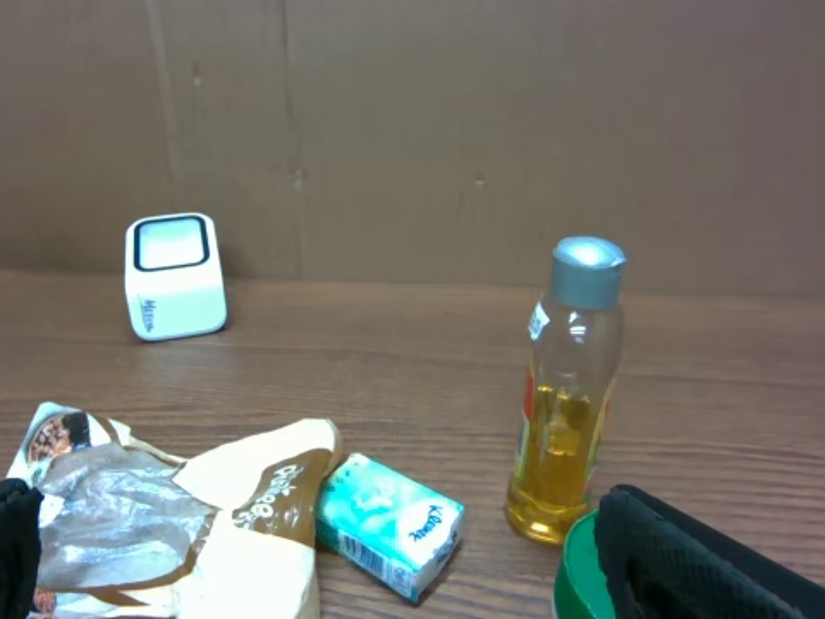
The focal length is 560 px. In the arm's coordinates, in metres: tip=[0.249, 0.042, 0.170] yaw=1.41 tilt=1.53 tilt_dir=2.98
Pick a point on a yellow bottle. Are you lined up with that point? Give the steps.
Yellow bottle: pixel (574, 325)
Spot straight below the gripper: below the picture
Offset right in the picture ≈ 0.110 m
Offset up in the picture ≈ 0.160 m
Picture right, in the arm's axes = (cos(yaw), sin(yaw)) = (cos(1.41), sin(1.41)) = (0.160, 0.987)
Picture up, in the arm's axes = (-sin(yaw), cos(yaw)) = (-0.987, 0.160)
Move = offset right × picture right + offset up × picture up = 0.110 × (0.160, 0.987) + 0.160 × (-0.987, 0.160) = (-0.140, 0.134) m
Goal = tip + move = (0.249, 0.042) + (-0.140, 0.134) = (0.109, 0.176) m
Length of the move = √((-0.140)² + 0.134²) = 0.194 m
Lined up (within 0.02 m)? 0.194 ≥ 0.02, so no
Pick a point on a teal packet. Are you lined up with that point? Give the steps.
Teal packet: pixel (389, 521)
Spot straight below the gripper: below the picture
Offset right in the picture ≈ 0.022 m
Offset up in the picture ≈ 0.142 m
Picture right, in the arm's axes = (cos(yaw), sin(yaw)) = (cos(1.41), sin(1.41)) = (0.160, 0.987)
Picture up, in the arm's axes = (-sin(yaw), cos(yaw)) = (-0.987, 0.160)
Move = offset right × picture right + offset up × picture up = 0.022 × (0.160, 0.987) + 0.142 × (-0.987, 0.160) = (-0.137, 0.044) m
Goal = tip + move = (0.249, 0.042) + (-0.137, 0.044) = (0.112, 0.086) m
Length of the move = √((-0.137)² + 0.044²) = 0.144 m
Lined up (within 0.02 m)? 0.144 ≥ 0.02, so no
